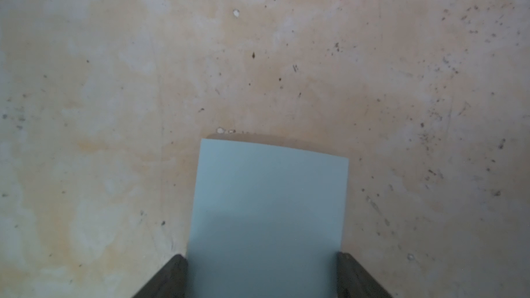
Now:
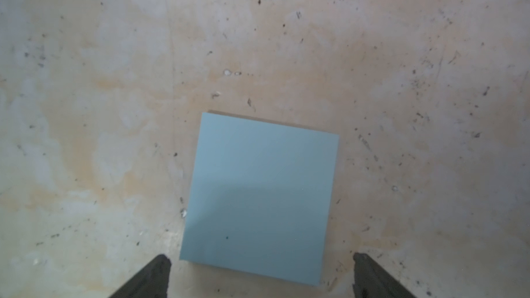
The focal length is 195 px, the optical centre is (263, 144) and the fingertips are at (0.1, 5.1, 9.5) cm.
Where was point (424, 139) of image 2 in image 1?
[439, 199]
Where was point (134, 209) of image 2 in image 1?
[115, 288]
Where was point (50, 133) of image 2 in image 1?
[24, 202]
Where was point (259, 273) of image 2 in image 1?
out of view
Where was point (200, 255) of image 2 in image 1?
out of view
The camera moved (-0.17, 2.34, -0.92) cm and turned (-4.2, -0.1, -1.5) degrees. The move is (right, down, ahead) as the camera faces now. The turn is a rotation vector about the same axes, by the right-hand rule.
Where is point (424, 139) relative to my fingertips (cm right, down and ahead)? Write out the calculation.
Match in image 1: (439, 199)
Lens distortion: small
Without the rotation = (439, 199) rotated by (4.2, 0.1, 1.5) degrees = (435, 188)
Disparity in y = 188 - 139 = 49 px
Pixels from centre = 188 - 144 = 44 px
Depth = (focal length * move down - pixels from centre * move ahead) / disparity = (195 * 2.34 - 44 * (-0.92)) / 49 = (456.3 - (-40.48)) / 49 = 496.78 / 49 = 10.1 cm
Right of the camera = (x - centre x) * depth / focal length = (424 - 263) * 10.1 / 195 = 8.3 cm
Down from the camera = (y - centre y) * depth / focal length = (139 - 144) * 10.1 / 195 = -0.3 cm
From the fingertips = (right, down, depth) - fingertips = (8.3, -0.3, 10.1) - (0.1, 5.1, 9.5) = (8.2, -5.4, 0.6) cm
Between the fingers? no
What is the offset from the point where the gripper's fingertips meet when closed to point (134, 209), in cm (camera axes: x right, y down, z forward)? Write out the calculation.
Match in image 1: (115, 288)
Lens distortion: small
Without the rotation = (115, 288) rotated by (4.2, 0.1, 1.5) degrees = (119, 263)
Disparity in y = 263 - 209 = 54 px
Pixels from centre = 263 - 144 = 119 px
Depth = (focal length * move down - pixels from centre * move ahead) / disparity = (195 * 2.34 - 119 * (-0.92)) / 54 = (456.3 - (-109.48)) / 54 = 565.78 / 54 = 10.5 cm
Right of the camera ≈ -6.9 cm
Down from the camera ≈ 3.2 cm
From the fingertips = (right, down, depth) - fingertips = (-6.9, 3.2, 10.5) - (0.1, 5.1, 9.5) = (-7.0, -1.9, 1.0) cm
Between the fingers? no
